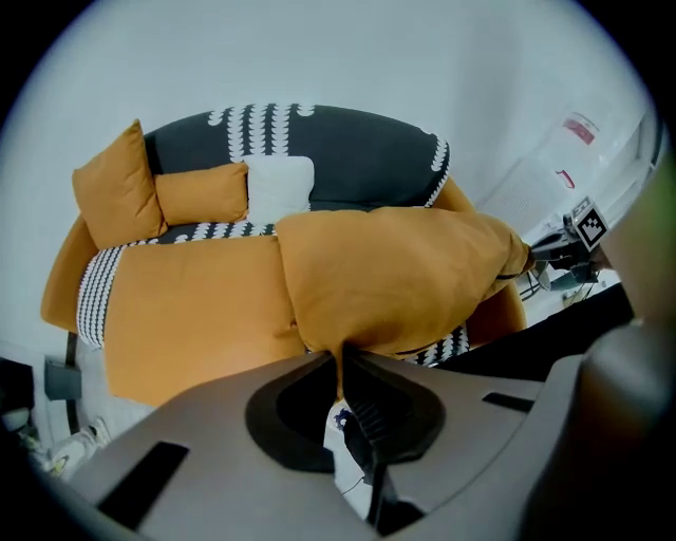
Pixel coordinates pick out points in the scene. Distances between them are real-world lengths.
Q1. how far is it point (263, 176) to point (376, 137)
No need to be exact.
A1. around 37cm

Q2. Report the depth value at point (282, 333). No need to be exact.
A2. around 23cm

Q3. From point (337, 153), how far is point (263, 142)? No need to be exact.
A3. around 22cm

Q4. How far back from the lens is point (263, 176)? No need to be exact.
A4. around 40cm

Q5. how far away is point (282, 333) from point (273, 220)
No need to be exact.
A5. around 36cm

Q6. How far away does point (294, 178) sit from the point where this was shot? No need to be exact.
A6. around 43cm

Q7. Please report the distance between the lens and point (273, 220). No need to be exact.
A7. around 46cm

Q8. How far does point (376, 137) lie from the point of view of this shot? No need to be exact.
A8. around 40cm

